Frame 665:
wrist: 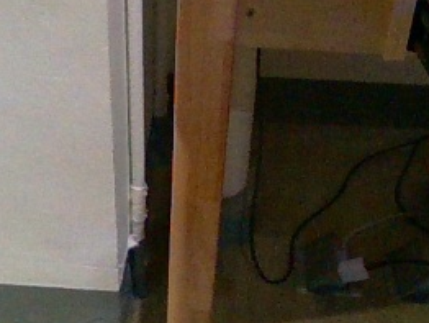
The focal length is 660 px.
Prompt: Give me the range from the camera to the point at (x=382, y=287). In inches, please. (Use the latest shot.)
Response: Roughly 45.1in

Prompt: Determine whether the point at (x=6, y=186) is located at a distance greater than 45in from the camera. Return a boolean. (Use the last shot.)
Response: False

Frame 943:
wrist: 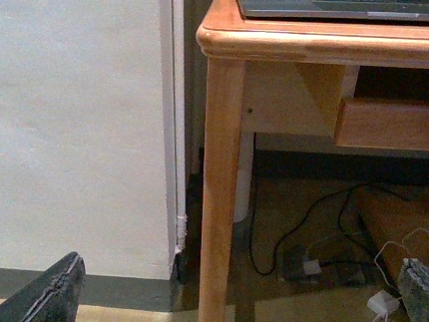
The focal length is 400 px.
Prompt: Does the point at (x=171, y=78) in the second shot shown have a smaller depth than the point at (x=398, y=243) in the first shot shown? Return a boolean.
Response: True

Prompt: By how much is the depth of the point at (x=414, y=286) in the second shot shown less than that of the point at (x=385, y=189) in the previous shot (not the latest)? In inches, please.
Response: 51.1in

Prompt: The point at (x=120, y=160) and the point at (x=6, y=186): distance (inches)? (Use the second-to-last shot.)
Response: Roughly 6.1in

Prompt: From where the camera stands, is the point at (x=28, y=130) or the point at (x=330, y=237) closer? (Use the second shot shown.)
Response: The point at (x=28, y=130)

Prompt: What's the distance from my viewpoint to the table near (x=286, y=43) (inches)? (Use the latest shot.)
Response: Roughly 14.3in

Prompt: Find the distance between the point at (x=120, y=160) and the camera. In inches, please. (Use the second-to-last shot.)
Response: Roughly 33.8in

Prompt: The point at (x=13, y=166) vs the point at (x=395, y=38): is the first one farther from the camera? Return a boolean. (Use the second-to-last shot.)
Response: True

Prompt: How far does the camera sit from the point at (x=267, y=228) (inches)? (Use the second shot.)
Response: Roughly 51.0in

